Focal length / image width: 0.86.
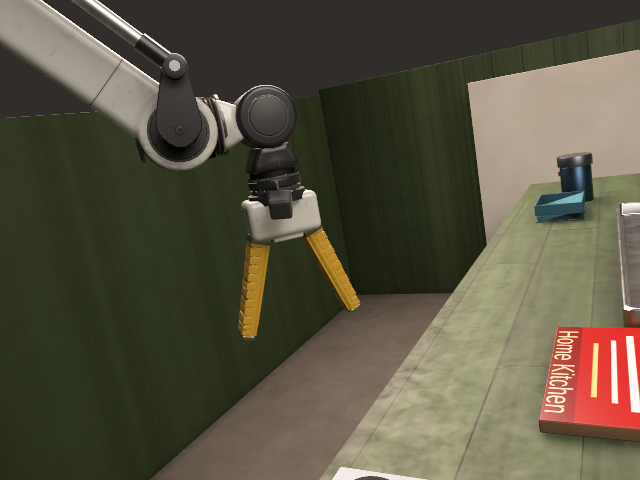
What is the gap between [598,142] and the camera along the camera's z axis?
105.58 inches

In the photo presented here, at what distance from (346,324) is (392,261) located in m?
0.59

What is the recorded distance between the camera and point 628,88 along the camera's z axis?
257.0 centimetres

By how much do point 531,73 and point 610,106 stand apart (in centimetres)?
39.9

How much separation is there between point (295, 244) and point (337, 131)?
910 millimetres

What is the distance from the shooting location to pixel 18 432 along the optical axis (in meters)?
1.63

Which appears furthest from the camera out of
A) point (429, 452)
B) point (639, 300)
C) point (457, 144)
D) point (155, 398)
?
point (457, 144)

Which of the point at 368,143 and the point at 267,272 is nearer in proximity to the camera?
the point at 267,272

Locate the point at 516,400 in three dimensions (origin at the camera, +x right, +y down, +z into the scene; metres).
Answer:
(0.275, 0.224, 0.773)

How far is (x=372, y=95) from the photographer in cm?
341.7

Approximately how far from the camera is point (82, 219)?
1.87 metres

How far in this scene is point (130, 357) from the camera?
2019 mm

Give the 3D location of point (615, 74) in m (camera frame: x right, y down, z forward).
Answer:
(1.378, -0.772, 2.579)

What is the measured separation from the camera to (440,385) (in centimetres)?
85.2

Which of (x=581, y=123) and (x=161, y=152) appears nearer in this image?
(x=161, y=152)

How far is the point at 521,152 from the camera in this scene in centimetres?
285.0

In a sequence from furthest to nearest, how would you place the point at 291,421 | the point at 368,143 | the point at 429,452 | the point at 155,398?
1. the point at 368,143
2. the point at 291,421
3. the point at 155,398
4. the point at 429,452

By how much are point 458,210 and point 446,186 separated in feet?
0.54

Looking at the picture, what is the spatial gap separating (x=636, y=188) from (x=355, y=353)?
4.917 feet

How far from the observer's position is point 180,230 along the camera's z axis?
229.1cm

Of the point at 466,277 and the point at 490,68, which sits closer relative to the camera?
the point at 466,277

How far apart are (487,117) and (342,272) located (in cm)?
243.7

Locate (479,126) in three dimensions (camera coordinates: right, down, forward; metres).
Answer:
(0.839, -0.597, 2.911)
